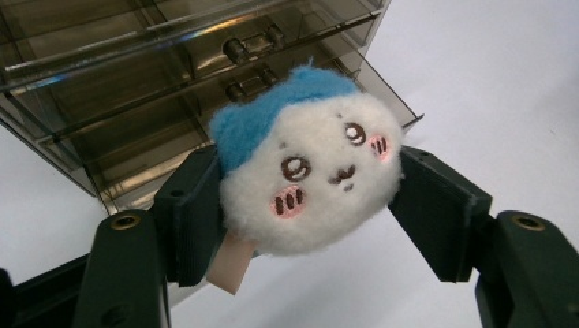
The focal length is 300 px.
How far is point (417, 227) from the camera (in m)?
0.09
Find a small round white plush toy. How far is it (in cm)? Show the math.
Position in the image: (307, 141)
Endpoints: (222, 206), (390, 113)
Apparent size = √((390 - 222)² + (206 - 113)²) = 192 px
True size ≈ 5.8 cm
Distance from the camera = focal length × true size / apparent size = 300 × 5.8 / 192 = 9.1 cm
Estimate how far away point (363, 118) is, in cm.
8.8
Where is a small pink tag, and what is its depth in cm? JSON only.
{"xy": [234, 256], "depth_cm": 8.9}
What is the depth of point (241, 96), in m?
0.18
